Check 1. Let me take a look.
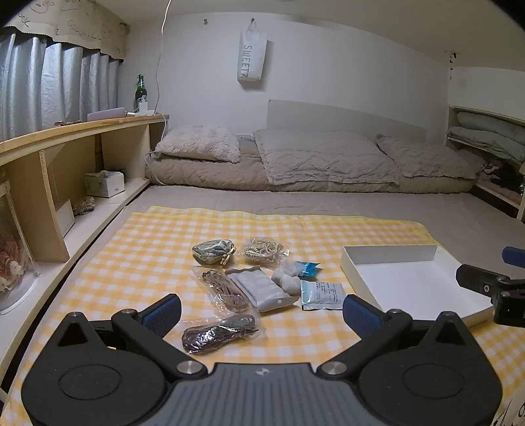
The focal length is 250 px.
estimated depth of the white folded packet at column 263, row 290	0.44 m
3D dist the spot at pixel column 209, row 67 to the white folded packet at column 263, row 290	1.24 m
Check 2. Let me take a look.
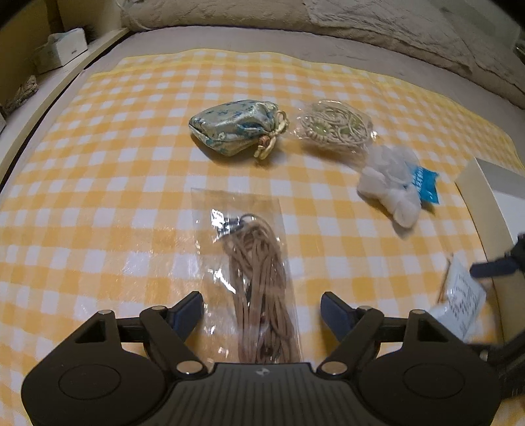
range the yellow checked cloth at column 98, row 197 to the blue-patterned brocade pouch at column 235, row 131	0.14 m
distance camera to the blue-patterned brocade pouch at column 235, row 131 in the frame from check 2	0.20 m
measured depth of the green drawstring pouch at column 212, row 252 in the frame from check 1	0.51 m
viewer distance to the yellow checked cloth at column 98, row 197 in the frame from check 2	0.19 m
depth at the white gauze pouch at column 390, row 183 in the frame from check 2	0.20 m
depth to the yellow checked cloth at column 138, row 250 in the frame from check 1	0.53 m
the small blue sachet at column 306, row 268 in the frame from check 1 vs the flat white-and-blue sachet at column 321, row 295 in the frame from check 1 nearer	The flat white-and-blue sachet
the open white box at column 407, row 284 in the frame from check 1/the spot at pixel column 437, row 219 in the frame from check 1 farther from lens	The spot at pixel column 437, row 219 in the frame from check 1
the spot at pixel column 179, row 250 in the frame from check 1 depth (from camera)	0.56 m
